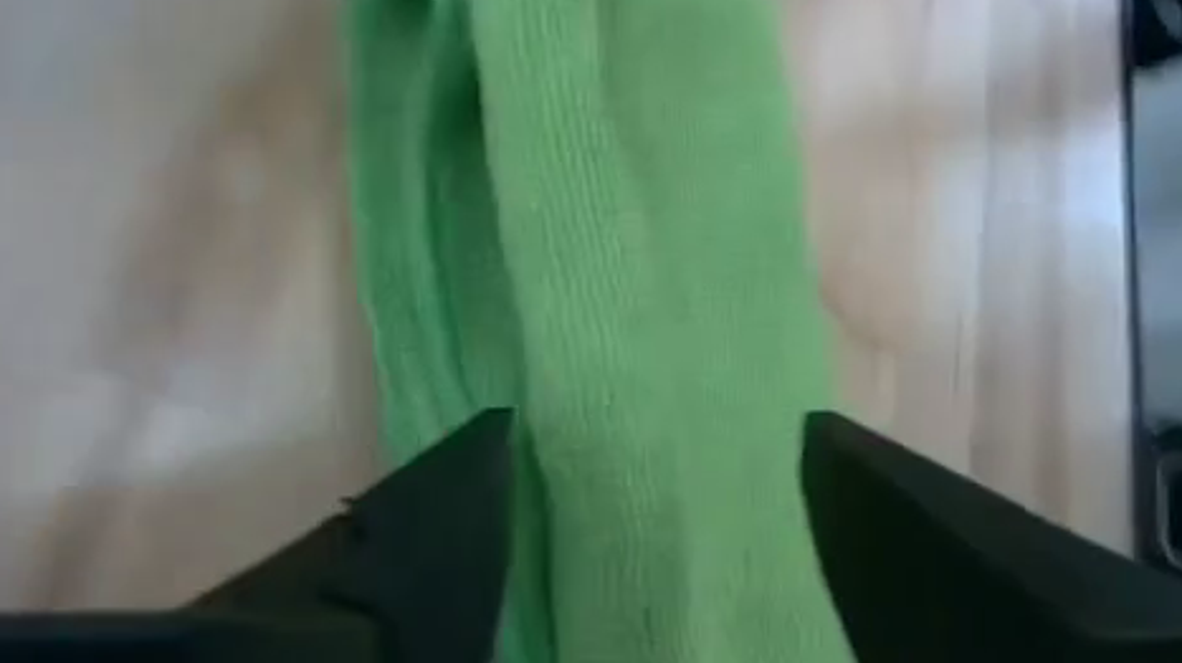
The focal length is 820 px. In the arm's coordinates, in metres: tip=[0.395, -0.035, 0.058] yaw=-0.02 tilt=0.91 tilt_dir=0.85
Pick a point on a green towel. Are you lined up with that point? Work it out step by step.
Green towel: at (631, 294)
Going straight down, the gripper lands at: (608, 452)
Offset right in the picture ≈ 0.002 m
Offset up in the picture ≈ 0.023 m
Picture right, in the arm's axes = (cos(yaw), sin(yaw)) = (cos(-0.02), sin(-0.02)) = (1.000, -0.020)
Picture up, in the arm's axes = (-sin(yaw), cos(yaw)) = (0.020, 1.000)
Move = offset right · picture right + offset up · picture up = 0.002 · (1.000, -0.020) + 0.023 · (0.020, 1.000) = (0.002, 0.023) m
Goal = tip + move = (0.395, -0.035) + (0.002, 0.023) = (0.397, -0.012) m
Distance to move = √(0.002² + 0.023²) = 0.023 m
Lined up (within 0.02 m)? 0.023 ≥ 0.02, so no
